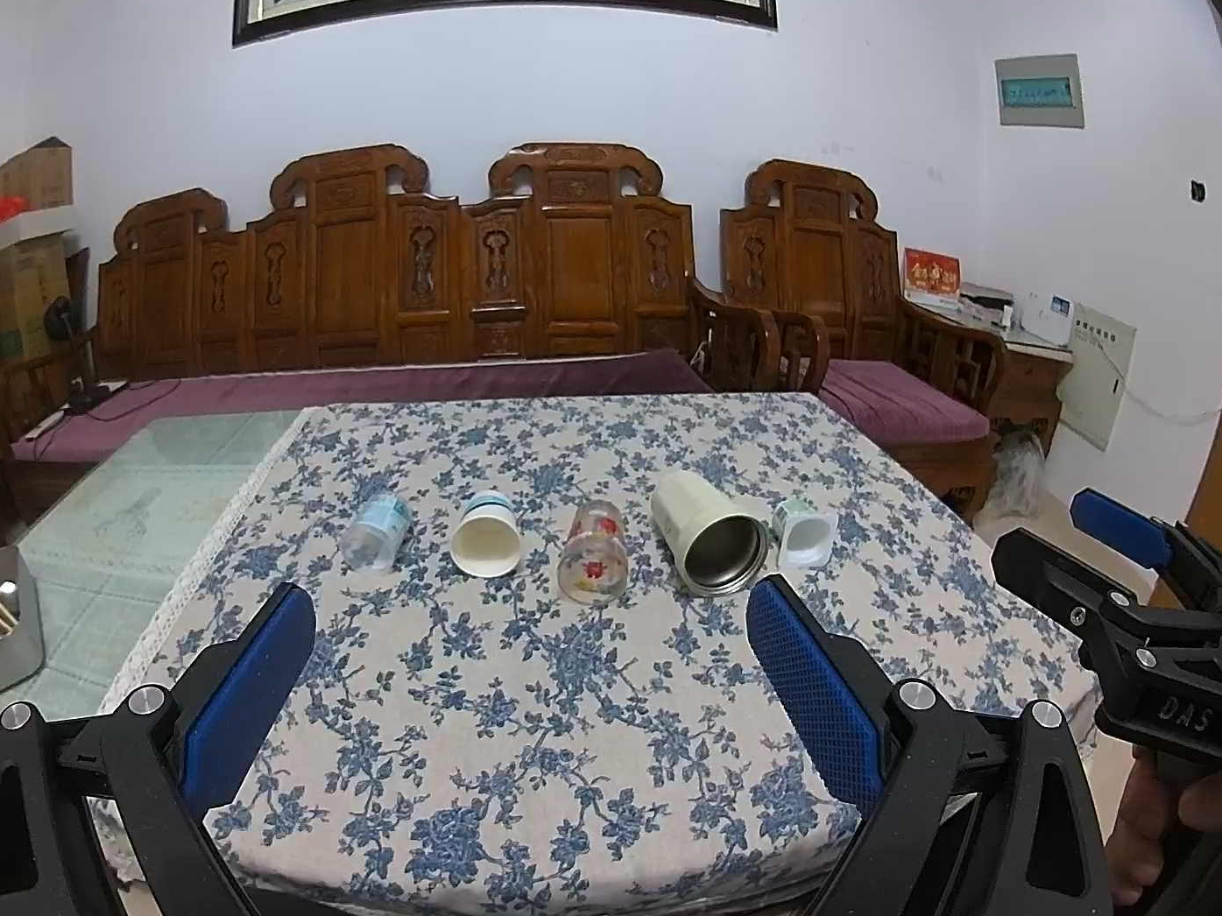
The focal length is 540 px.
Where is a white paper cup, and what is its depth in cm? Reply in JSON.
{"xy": [486, 536], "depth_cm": 52.2}
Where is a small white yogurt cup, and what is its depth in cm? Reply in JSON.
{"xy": [803, 534], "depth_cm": 51.1}
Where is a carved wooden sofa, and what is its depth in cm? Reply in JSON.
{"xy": [447, 293], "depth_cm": 155.4}
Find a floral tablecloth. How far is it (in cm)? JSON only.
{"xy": [534, 714], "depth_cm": 37.1}
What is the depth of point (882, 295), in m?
1.55
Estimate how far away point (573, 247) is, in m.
1.53
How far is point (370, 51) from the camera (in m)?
1.33
